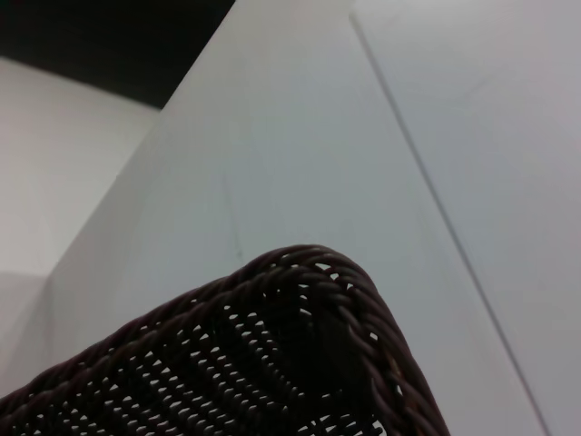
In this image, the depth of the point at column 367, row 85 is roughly 753 mm.
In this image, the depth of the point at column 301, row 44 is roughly 905 mm.
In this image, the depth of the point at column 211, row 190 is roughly 1020 mm.
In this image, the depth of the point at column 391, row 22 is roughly 748 mm.
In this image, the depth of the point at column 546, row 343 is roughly 513 mm.
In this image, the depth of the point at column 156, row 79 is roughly 2081 mm.
